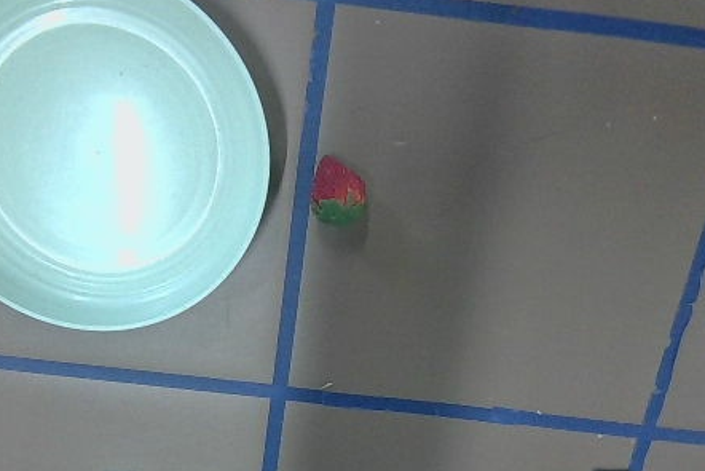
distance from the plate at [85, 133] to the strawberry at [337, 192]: 144 mm.
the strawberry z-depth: 400 mm.
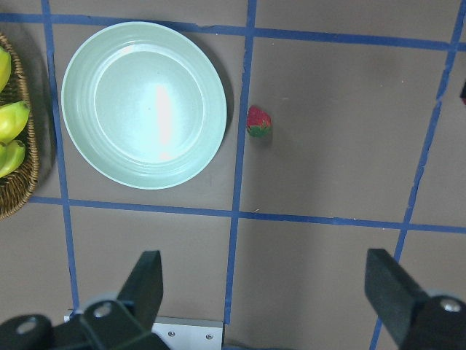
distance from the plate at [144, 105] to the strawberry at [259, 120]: 144 mm.
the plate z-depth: 420 mm.
